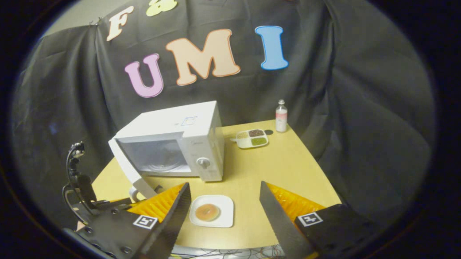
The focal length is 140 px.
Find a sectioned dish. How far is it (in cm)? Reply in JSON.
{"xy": [252, 138], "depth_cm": 70.8}
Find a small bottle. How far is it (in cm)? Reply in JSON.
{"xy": [280, 116], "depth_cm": 67.2}
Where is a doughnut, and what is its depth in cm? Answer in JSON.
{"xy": [211, 211], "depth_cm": 35.9}
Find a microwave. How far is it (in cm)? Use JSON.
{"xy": [173, 144], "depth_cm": 68.7}
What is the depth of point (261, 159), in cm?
57.4
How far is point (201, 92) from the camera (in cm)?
76.8
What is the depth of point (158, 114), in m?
0.600
